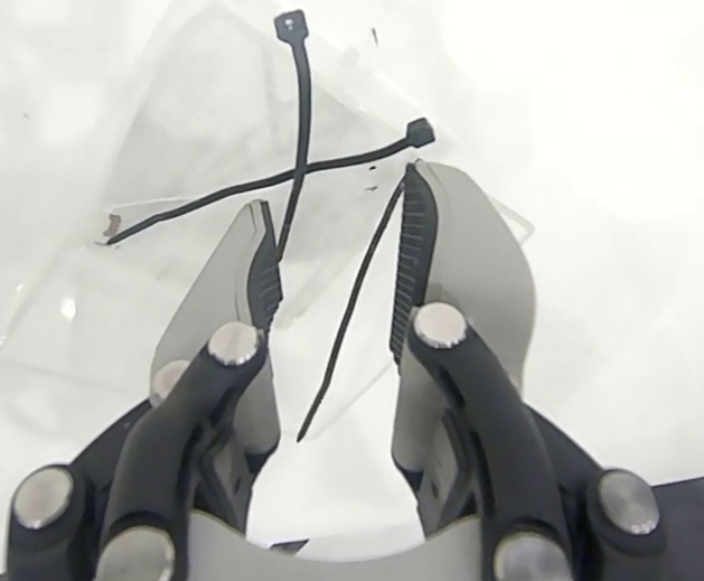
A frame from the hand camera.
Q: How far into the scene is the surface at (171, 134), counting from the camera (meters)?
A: 0.134 meters.
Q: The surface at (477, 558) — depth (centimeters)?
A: 6.6 centimeters.
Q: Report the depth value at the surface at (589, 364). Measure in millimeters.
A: 268 millimeters.
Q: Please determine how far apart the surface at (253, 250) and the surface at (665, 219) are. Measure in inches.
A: 6.8 inches.
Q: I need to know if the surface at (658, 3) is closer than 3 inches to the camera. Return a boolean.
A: False
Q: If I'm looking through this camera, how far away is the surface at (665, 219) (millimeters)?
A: 209 millimeters.
